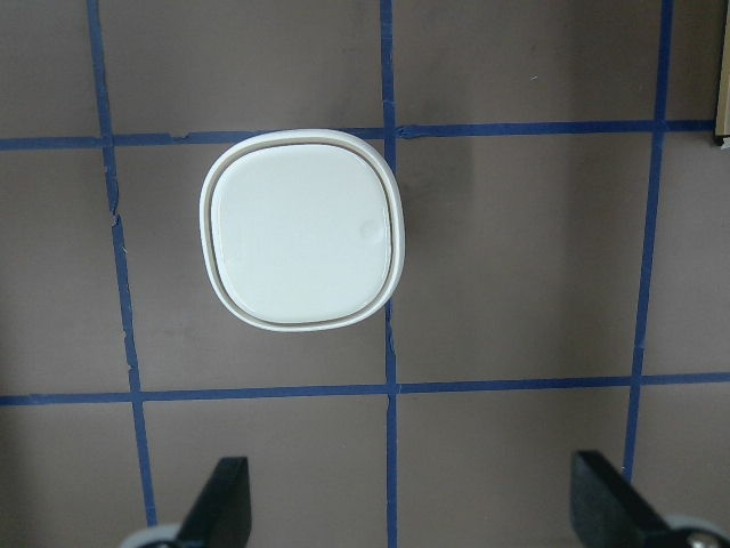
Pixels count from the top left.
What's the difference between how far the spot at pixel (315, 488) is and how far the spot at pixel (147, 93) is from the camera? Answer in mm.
The difference in camera distance, the spot at pixel (315, 488) minus the spot at pixel (147, 93), is 83 millimetres.
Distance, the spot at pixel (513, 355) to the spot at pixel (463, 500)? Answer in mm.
The 3D distance between the spot at pixel (513, 355) and the spot at pixel (463, 500) comes to 162 millimetres.
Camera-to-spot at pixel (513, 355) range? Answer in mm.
From the viewpoint of this photo, the spot at pixel (513, 355) is 506 millimetres away.
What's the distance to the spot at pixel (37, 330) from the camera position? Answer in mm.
The spot at pixel (37, 330) is at a depth of 488 millimetres.
